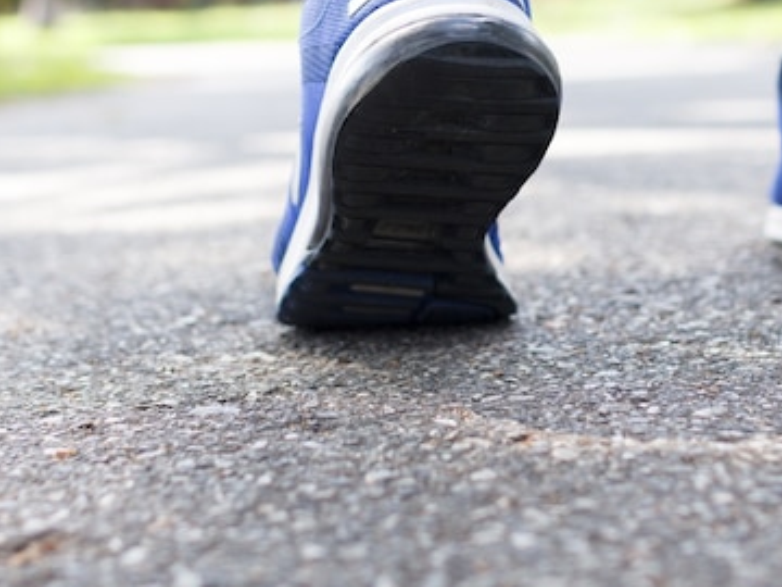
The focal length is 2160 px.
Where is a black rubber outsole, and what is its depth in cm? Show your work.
Pixel: (426, 192)
Endpoints: (348, 327), (509, 48)
Size in pixels = √((509 - 348)² + (327 - 48)²) = 322 px
True size ≈ 12.0 cm
Distance = focal length · true size / size in pixels = 2160 · 12.0 / 322 = 80.5 cm
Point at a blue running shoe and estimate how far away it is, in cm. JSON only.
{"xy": [413, 111], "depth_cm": 78.3}
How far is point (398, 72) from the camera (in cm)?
77.7
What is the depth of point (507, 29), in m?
0.779
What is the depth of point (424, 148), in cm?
79.3
